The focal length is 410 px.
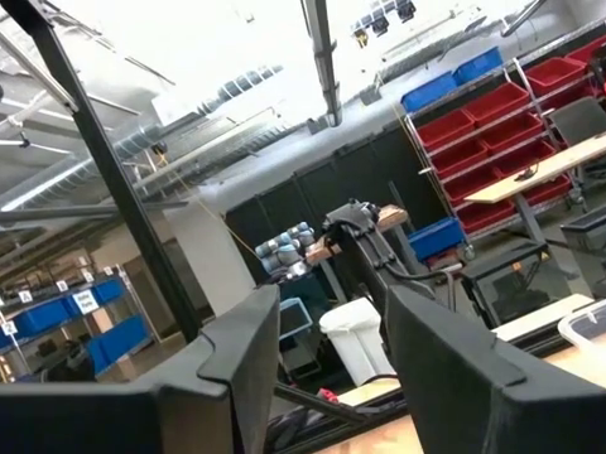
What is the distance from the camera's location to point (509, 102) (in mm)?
4159

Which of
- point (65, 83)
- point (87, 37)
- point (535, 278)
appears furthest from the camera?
point (87, 37)

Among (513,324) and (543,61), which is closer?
(513,324)

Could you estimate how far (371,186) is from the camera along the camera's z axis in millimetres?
4610

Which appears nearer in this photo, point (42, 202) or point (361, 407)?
point (361, 407)

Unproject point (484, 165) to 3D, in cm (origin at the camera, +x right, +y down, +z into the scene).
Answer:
(182.6, -61.8, 412.2)

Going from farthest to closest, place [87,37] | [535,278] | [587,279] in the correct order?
[87,37], [587,279], [535,278]

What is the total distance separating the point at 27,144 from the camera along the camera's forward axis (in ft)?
11.576

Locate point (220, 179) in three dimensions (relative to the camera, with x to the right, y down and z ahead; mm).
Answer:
(-1059, -604, 5199)

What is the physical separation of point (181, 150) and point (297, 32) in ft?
6.287

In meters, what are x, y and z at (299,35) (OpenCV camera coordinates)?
(-0.032, -1.818, 3.867)

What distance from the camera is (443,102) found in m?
4.448

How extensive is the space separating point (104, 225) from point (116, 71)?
1.905m

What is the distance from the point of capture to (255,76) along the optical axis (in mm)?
3826

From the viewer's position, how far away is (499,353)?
68mm

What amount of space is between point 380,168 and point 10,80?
3.473 meters

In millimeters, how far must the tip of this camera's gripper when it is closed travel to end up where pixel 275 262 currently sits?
2862

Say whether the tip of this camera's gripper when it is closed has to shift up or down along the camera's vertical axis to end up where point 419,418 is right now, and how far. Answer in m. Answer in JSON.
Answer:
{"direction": "down", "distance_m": 0.021}

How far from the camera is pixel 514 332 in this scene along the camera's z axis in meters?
0.857

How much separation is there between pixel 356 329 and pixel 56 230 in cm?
392.3

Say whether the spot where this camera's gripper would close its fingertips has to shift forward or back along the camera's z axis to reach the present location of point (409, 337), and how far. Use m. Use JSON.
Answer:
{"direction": "back", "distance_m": 0.021}

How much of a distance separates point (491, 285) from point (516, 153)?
7.432ft

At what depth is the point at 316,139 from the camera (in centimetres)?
509.6

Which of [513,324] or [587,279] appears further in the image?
[587,279]

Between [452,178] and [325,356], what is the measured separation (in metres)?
2.349

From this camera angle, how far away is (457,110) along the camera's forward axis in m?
4.280

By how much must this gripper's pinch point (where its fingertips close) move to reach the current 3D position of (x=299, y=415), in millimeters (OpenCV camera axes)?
(-17, 399, 788)
